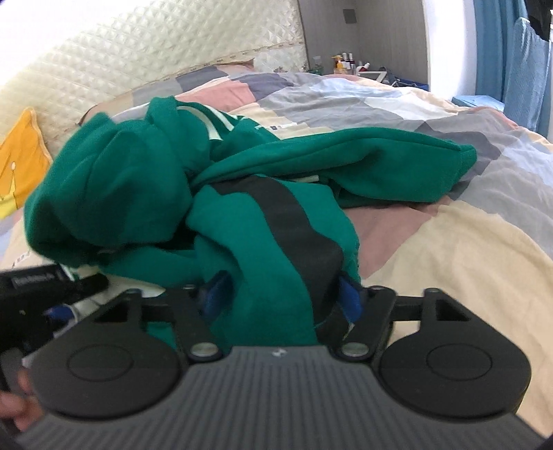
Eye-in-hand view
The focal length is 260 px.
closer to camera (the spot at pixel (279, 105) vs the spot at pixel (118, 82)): The spot at pixel (279, 105)
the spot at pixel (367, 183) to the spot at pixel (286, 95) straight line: 49.6 cm
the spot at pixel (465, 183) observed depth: 25.0 cm
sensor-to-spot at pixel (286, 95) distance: 63.9 cm
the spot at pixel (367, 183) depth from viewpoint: 24.3 cm
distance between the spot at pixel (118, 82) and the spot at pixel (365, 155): 96.2 cm
